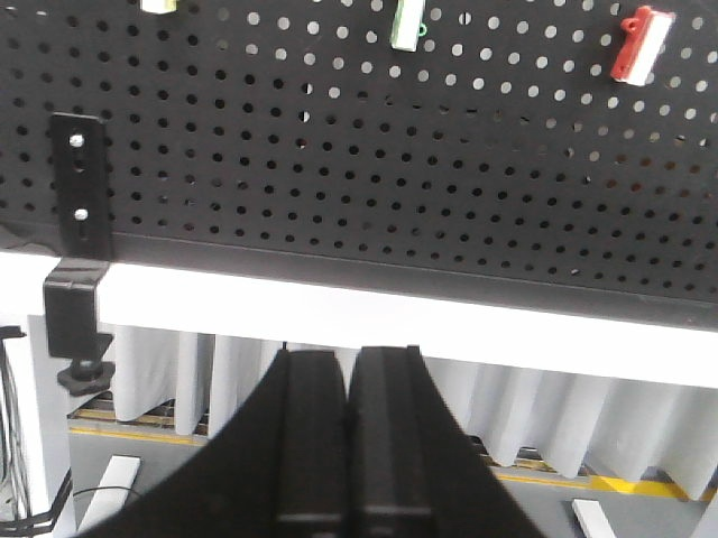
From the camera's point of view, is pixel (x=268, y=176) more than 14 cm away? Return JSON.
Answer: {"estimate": true}
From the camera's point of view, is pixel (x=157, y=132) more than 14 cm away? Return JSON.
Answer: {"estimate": true}
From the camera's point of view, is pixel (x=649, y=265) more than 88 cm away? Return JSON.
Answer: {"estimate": false}
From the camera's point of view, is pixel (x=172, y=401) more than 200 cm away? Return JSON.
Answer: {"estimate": false}
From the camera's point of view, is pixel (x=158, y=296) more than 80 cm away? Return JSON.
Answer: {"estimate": false}
